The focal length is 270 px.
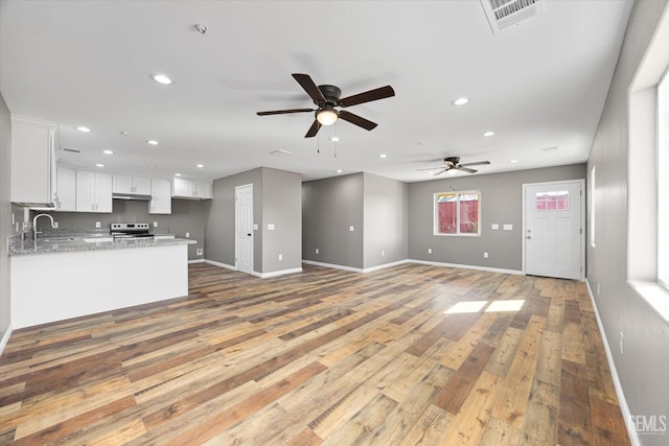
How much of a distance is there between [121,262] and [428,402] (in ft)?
13.6

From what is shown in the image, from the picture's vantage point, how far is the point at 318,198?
25.4ft

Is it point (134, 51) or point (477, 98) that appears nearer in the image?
point (134, 51)

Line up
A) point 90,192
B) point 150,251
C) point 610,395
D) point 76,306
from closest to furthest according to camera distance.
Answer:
point 610,395 → point 76,306 → point 150,251 → point 90,192

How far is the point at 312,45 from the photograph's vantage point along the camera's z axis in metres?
1.91

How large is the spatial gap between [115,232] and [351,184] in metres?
6.04

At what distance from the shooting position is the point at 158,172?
6.61 metres

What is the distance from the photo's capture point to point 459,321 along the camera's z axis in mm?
3346

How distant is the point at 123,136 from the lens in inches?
152

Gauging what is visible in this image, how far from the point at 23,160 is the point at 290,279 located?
417 cm

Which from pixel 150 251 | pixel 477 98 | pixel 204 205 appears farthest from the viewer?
pixel 204 205

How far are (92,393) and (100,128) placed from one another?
321 centimetres

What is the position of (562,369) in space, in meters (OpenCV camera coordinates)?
(1.89, 1.21, 2.25)

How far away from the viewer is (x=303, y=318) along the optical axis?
3.46 m

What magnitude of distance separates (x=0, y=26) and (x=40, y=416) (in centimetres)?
246

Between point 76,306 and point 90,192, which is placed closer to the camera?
point 76,306

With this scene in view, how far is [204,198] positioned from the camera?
317 inches

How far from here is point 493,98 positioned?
2.72 meters

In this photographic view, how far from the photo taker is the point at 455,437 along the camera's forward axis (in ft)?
5.09

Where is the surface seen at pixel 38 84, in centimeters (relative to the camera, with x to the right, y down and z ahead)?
(-262, -123, 242)

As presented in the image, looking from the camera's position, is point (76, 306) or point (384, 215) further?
point (384, 215)

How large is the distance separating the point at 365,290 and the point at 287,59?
12.5 feet

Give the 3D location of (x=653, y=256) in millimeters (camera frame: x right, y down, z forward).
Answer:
(1900, 199, 1624)
